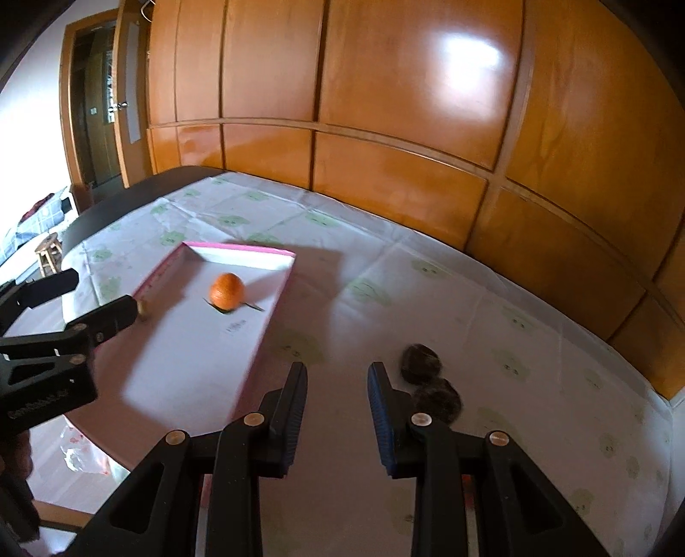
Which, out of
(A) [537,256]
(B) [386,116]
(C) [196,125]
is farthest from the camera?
(C) [196,125]

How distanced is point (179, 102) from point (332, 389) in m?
1.124

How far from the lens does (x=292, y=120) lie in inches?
19.84

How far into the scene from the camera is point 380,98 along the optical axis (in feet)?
1.220

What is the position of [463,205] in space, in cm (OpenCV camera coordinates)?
(22.3, -16.6, 40.7)

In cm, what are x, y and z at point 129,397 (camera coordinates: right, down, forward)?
(-21.0, 9.9, 19.0)

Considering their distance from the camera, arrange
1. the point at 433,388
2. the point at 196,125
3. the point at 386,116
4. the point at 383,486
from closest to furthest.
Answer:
the point at 383,486 < the point at 433,388 < the point at 386,116 < the point at 196,125

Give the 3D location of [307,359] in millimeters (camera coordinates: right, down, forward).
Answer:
(-30, 60, 258)

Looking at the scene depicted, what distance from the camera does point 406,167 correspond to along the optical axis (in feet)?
1.411

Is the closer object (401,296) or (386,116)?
(401,296)

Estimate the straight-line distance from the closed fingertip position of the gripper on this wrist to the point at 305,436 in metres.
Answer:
0.110

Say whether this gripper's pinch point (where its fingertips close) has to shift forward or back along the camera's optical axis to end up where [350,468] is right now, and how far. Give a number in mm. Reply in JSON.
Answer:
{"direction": "forward", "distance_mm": 55}

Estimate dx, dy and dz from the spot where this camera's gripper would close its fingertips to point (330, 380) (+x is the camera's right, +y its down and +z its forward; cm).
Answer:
(-0.7, 4.1, 11.4)

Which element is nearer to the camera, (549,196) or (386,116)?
(549,196)

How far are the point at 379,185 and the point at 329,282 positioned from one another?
0.868ft

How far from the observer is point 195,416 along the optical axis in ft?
0.640

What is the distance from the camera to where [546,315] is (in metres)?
0.345

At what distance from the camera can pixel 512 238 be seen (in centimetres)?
37.9

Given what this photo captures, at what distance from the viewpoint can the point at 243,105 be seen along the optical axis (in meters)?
0.542

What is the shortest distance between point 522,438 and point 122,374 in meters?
0.441

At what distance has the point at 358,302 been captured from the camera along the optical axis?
0.322m

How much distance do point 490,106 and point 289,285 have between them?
416 millimetres

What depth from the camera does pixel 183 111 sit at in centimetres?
68.6

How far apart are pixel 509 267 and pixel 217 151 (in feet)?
2.885

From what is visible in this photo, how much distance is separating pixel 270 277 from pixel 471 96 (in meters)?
0.423

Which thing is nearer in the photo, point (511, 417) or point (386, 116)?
point (511, 417)

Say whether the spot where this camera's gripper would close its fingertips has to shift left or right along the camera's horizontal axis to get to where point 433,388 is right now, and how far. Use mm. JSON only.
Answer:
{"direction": "right", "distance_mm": 83}
